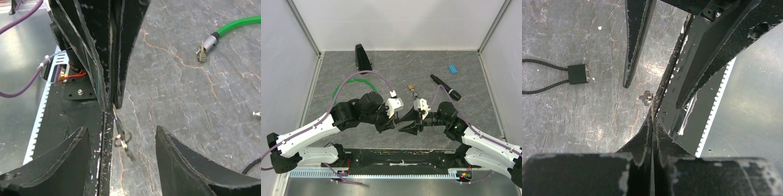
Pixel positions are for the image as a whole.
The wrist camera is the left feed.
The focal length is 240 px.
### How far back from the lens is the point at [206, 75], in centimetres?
Estimated at 45.6 centimetres.

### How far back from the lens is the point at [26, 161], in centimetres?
Estimated at 37.6 centimetres.

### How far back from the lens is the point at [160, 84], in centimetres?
Estimated at 45.4 centimetres.

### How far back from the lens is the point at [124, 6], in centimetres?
Estimated at 11.3 centimetres.

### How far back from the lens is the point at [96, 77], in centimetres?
Estimated at 15.0 centimetres.

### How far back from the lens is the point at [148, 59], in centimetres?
Estimated at 49.9 centimetres.

